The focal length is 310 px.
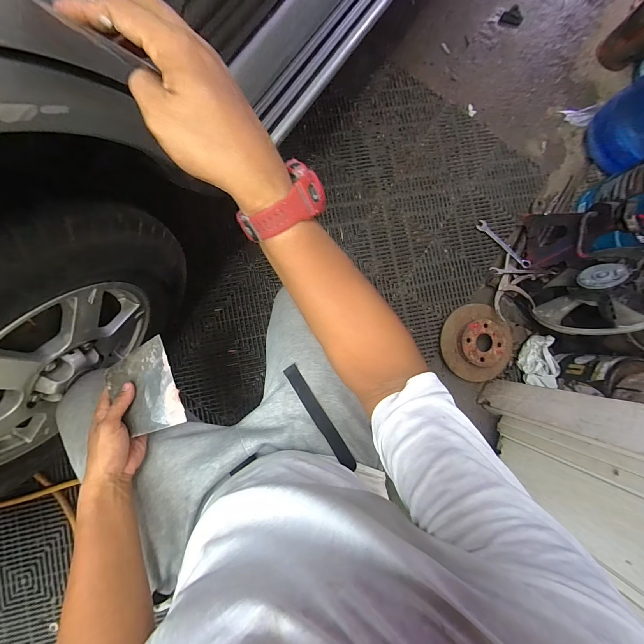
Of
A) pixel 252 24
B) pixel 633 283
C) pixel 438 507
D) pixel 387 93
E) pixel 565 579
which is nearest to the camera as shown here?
pixel 565 579

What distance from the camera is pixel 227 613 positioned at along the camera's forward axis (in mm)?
251

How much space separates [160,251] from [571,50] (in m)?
1.446

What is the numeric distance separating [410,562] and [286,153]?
98.7 cm

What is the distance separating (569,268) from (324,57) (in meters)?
0.838

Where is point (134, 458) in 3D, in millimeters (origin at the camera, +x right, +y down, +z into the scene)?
(-278, 202, 453)

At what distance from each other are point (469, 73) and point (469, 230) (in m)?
0.533

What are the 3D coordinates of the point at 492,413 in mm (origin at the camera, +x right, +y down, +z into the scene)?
(493, 264, 883)

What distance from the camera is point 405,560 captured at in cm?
22.3

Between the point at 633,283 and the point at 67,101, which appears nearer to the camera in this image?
the point at 67,101

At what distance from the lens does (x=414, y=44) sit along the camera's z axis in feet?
3.188

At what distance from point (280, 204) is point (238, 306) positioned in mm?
670

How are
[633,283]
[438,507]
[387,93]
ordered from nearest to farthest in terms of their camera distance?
[438,507], [633,283], [387,93]

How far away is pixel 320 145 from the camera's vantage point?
93.5 centimetres

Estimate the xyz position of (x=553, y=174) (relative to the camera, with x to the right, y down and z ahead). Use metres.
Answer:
(0.749, -0.477, 0.988)

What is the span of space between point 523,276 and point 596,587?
888 mm

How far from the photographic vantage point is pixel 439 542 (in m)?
0.226

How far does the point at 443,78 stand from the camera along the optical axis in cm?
97.7

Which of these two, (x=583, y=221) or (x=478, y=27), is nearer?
(x=583, y=221)

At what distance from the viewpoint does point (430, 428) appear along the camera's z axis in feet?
0.853

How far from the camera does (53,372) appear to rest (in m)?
0.509

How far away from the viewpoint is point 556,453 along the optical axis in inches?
25.49

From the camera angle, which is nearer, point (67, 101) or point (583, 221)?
point (67, 101)
